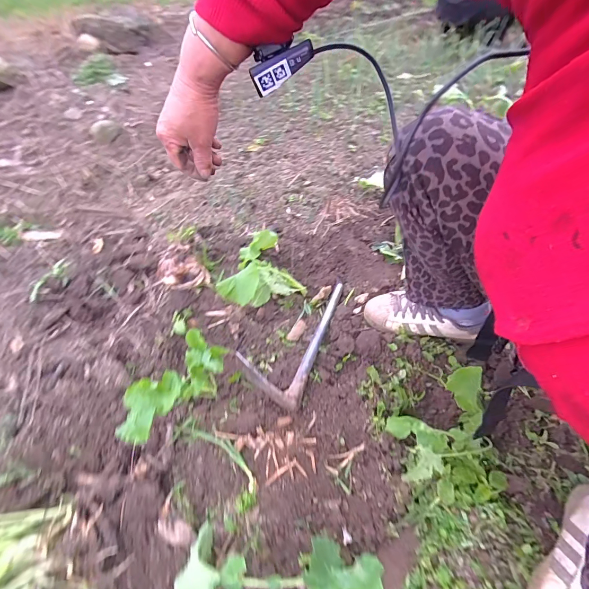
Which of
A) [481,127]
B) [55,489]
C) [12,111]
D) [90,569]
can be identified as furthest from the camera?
[12,111]

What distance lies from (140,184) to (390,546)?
1253 mm

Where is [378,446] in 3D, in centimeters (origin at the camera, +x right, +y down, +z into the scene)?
(13.0, 23.8, 49.8)

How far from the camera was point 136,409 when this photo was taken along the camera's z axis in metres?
0.424

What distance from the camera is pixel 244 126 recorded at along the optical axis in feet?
4.402

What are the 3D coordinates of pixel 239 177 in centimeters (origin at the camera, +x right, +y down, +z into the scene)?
(-19.1, -40.5, 105.4)

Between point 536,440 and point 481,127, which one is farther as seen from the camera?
point 536,440

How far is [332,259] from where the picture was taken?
2.642ft

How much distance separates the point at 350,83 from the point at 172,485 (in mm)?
1809

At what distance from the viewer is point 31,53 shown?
1298 millimetres

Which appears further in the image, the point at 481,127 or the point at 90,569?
the point at 90,569

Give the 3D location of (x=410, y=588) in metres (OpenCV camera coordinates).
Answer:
(0.140, 0.360, 0.394)

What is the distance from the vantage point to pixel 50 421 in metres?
0.533

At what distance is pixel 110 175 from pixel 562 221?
130.6 cm

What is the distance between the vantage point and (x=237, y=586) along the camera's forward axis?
341 millimetres

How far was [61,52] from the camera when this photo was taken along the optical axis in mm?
1383

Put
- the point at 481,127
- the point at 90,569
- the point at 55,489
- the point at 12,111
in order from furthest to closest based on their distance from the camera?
the point at 12,111 → the point at 55,489 → the point at 90,569 → the point at 481,127

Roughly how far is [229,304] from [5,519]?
47.0 centimetres

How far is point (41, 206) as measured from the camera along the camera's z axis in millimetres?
883

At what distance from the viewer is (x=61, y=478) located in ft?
1.677

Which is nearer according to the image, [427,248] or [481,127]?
[481,127]

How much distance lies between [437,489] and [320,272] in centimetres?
49.0

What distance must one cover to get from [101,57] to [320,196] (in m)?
1.414
